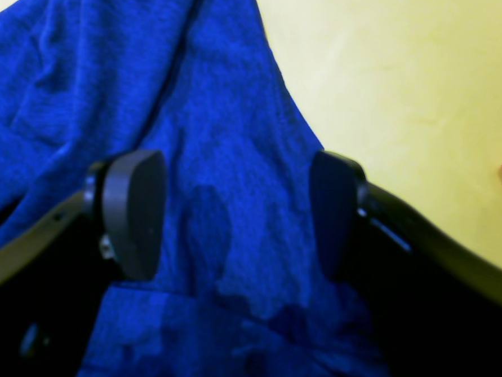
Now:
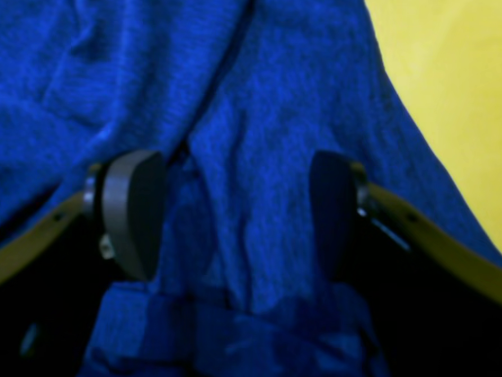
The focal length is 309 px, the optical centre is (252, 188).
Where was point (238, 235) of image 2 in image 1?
[179, 230]
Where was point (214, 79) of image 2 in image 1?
[155, 103]
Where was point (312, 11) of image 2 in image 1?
[230, 49]
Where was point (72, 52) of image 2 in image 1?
[36, 84]
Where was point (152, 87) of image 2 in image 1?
[103, 112]
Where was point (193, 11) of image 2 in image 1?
[135, 50]
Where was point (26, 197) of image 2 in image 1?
out of view
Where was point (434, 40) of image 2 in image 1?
[324, 69]
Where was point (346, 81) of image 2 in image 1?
[259, 102]
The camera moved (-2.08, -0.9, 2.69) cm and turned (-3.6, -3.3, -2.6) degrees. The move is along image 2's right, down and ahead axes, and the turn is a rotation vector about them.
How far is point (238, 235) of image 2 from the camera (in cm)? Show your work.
In image 1: (179, 230)
Lens distortion: small
Corrected for the turn = (179, 230) rotated by (3.6, 3.3, 2.6) degrees = (197, 207)
Shift in x = 197 - 238 = -41 px
Pixels from centre = 197 - 252 = -55 px
Depth = (focal length * move right - pixels from centre * move ahead) / shift = (309 * (-2.08) - (-55) * 2.69) / (-41) = (-642.72 - (-147.95)) / (-41) = -494.77 / (-41) = 12.1 cm
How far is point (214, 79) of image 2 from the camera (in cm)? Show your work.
In image 1: (155, 103)
Lens distortion: small
Corrected for the turn = (155, 103) rotated by (3.6, 3.3, 2.6) degrees = (177, 79)
Shift in x = 177 - 214 = -37 px
Pixels from centre = 177 - 252 = -75 px
Depth = (focal length * move right - pixels from centre * move ahead) / shift = (309 * (-2.08) - (-75) * 2.69) / (-37) = (-642.72 - (-201.75)) / (-37) = -440.97 / (-37) = 11.9 cm
